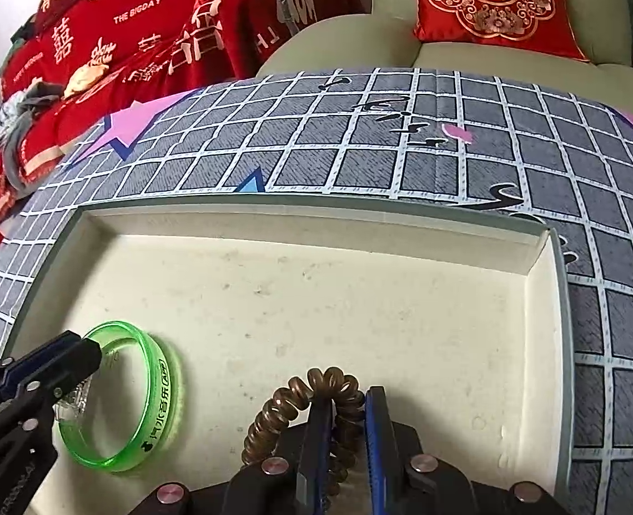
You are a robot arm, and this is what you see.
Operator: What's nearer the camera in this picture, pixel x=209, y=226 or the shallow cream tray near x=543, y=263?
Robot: the shallow cream tray near x=543, y=263
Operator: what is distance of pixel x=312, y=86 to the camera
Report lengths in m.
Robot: 0.298 m
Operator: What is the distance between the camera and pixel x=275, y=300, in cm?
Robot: 15.9 cm
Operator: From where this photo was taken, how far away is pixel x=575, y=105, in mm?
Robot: 230 mm
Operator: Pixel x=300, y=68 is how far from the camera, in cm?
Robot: 48.4 cm
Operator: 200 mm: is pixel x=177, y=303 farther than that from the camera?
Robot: no
